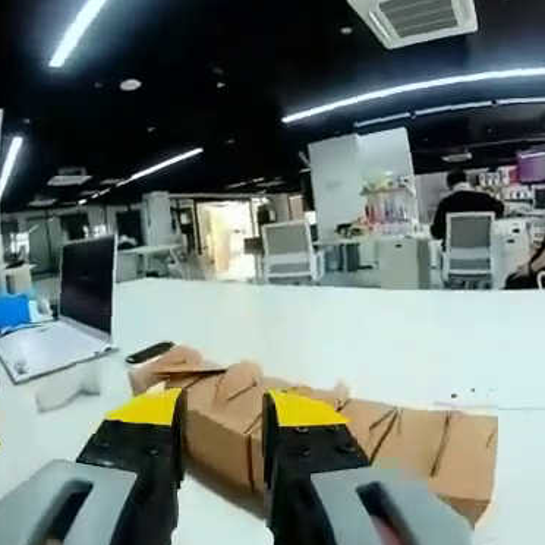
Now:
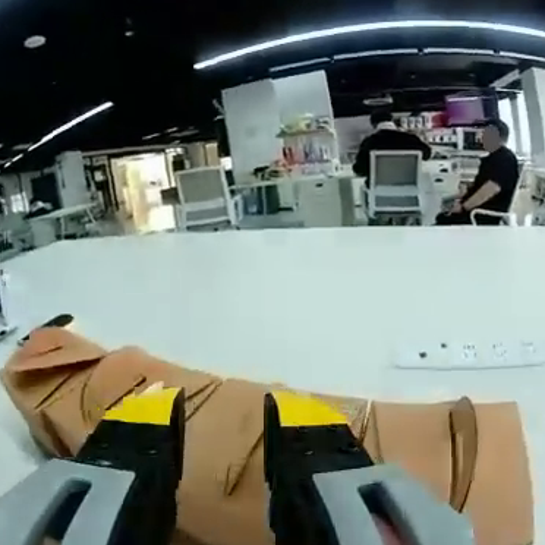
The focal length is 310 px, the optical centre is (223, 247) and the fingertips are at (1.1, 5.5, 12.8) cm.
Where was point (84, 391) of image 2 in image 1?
[217, 393]
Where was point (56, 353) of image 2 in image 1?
[184, 365]
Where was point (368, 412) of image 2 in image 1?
[392, 417]
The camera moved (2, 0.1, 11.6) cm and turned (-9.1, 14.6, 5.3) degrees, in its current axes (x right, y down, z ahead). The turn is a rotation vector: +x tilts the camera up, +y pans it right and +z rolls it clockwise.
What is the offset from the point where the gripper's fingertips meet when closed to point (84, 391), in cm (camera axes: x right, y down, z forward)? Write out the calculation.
Match in image 1: (217, 393)
Lens distortion: too large to triangulate
Depth by eye: about 16.1 cm
Right of the camera: about -8.6 cm
Down from the camera: about 8.8 cm
Offset = (right, down, depth) - fingertips = (-8.6, 8.8, 16.1) - (1.1, 5.5, 12.8) = (-9.7, 3.3, 3.3) cm
Between the fingers? no
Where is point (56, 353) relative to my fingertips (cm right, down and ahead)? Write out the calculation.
Match in image 1: (184, 365)
Lens distortion: too large to triangulate
Depth by eye: about 22.6 cm
Right of the camera: about -14.3 cm
Down from the camera: about 9.1 cm
Offset = (right, down, depth) - fingertips = (-14.3, 9.1, 22.6) - (1.1, 5.5, 12.8) = (-15.4, 3.6, 9.8) cm
Between the fingers? no
